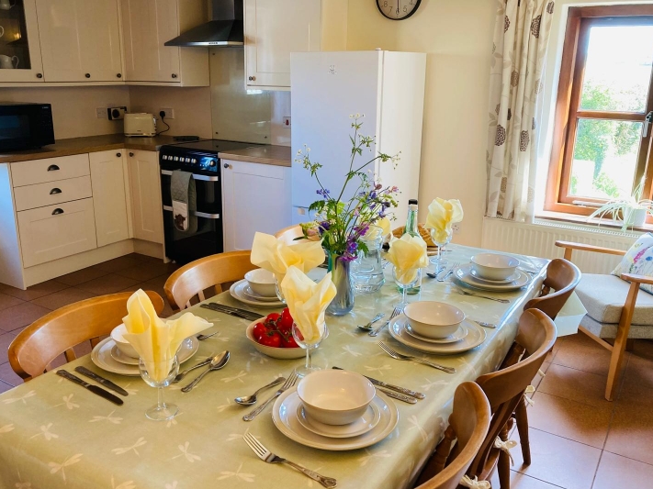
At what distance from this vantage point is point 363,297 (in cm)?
186

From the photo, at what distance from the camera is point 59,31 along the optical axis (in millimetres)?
4090

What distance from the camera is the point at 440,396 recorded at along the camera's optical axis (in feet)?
4.23

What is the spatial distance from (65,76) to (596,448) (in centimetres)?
411

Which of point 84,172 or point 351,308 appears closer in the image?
point 351,308

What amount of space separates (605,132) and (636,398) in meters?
1.69

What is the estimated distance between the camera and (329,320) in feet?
5.50

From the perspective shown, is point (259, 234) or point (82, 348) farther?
point (82, 348)

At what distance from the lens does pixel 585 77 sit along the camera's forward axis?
3.57 m

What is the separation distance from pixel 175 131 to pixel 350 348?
3907mm

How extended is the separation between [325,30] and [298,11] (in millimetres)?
208

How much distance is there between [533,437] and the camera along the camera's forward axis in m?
2.43

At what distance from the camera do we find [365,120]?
3.30 metres

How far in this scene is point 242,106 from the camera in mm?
4523

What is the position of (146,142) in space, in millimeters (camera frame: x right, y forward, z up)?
(-1406, 4428, 796)

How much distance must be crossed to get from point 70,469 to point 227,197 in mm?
3120

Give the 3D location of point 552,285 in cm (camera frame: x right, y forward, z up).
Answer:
(80, 203, -15)

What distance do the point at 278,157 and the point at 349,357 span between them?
259 cm

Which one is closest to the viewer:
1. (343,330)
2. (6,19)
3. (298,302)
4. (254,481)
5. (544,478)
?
(254,481)

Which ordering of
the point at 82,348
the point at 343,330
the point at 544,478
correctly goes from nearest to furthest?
the point at 343,330 → the point at 544,478 → the point at 82,348

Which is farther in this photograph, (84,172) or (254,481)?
(84,172)

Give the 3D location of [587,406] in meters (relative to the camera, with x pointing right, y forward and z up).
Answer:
(1.21, 2.66, -0.75)

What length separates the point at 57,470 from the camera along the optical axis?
1056 millimetres
